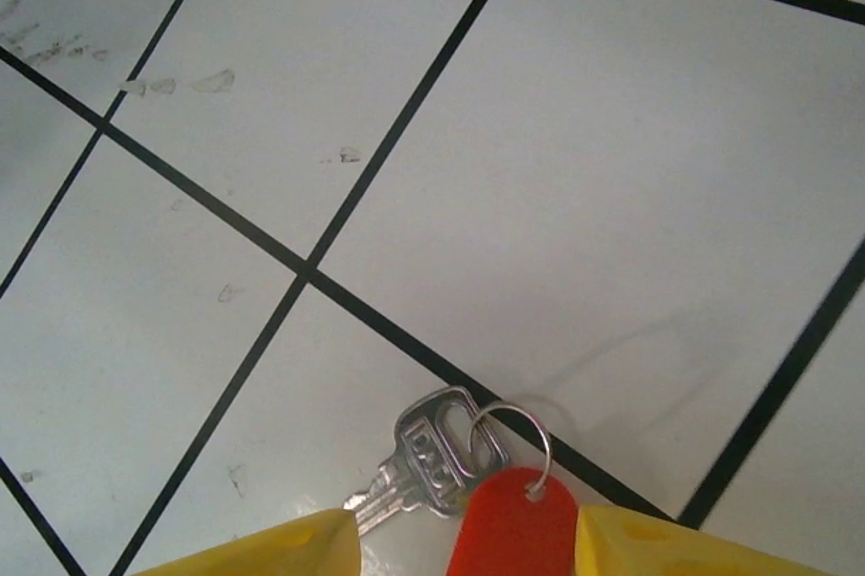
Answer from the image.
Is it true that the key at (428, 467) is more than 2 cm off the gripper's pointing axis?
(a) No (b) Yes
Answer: a
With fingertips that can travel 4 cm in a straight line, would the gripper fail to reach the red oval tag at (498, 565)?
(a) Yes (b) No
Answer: b
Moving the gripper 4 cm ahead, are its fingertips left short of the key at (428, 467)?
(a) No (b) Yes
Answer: a
